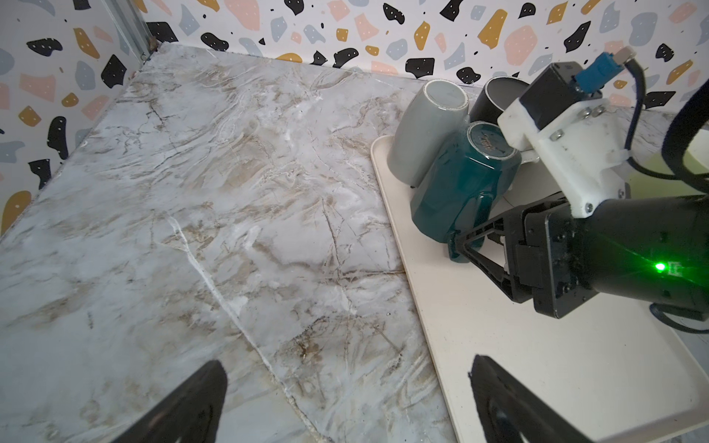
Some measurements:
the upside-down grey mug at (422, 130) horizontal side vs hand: Right.
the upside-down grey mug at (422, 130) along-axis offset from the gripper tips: 24 centimeters.
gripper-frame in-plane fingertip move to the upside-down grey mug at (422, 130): 8 centimeters right and 6 centimeters up.
